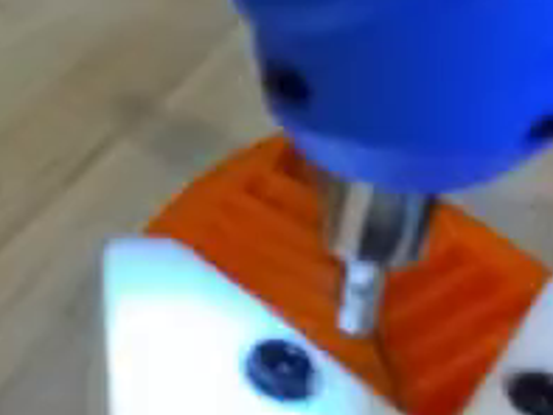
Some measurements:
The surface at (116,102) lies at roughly 489 mm from the camera.
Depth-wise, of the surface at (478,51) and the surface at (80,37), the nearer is the surface at (478,51).
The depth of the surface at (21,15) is 522 mm.
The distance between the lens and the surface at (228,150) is 486 mm.
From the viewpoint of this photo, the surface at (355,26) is 89 mm away.
